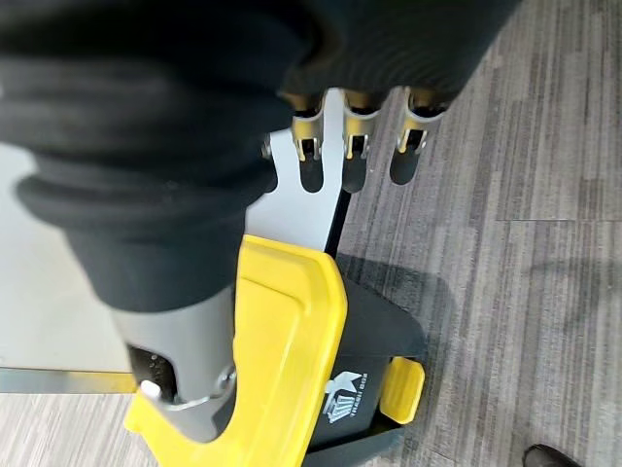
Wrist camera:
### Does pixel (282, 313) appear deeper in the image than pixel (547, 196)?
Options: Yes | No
No

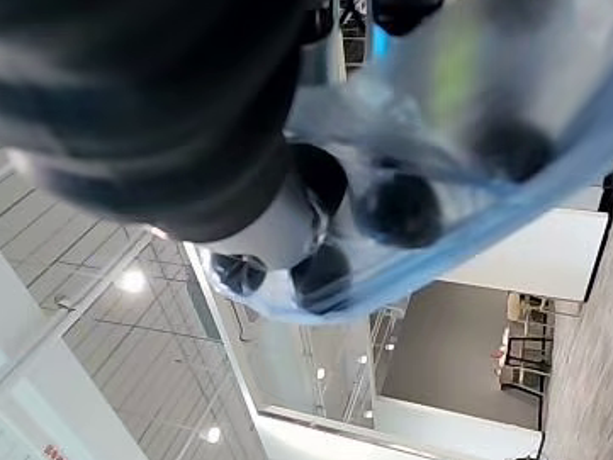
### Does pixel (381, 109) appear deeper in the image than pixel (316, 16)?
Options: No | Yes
No

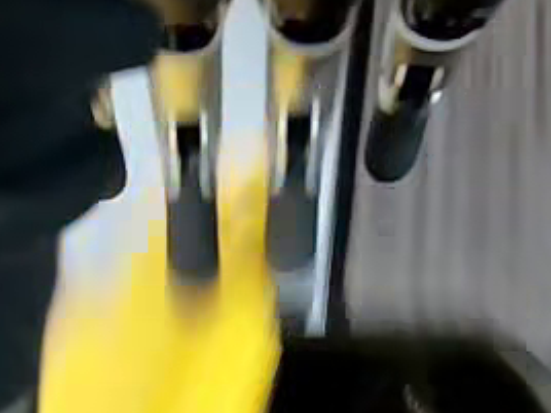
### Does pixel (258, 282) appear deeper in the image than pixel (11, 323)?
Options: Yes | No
Yes

